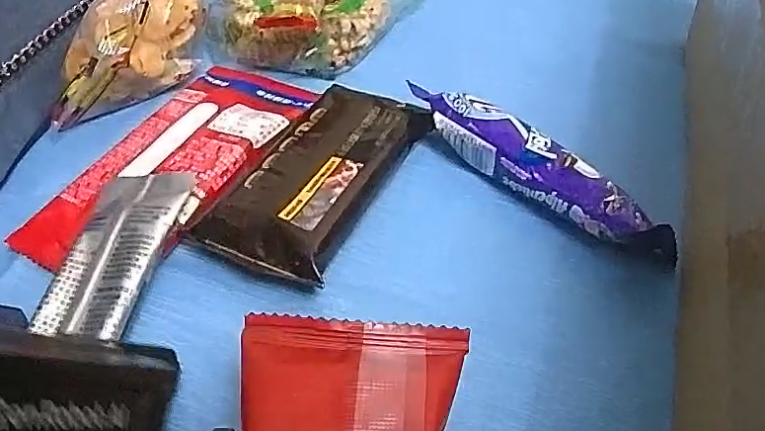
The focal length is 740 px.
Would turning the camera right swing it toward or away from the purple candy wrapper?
toward
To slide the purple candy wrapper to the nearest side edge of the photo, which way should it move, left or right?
right
